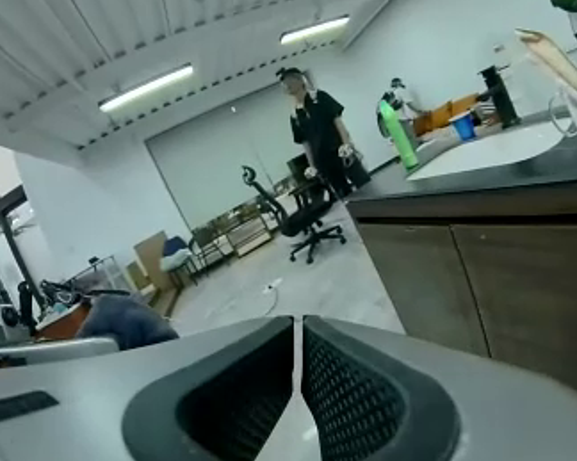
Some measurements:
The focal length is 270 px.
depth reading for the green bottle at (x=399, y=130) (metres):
0.8
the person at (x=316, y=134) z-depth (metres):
2.2
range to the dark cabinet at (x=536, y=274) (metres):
0.4
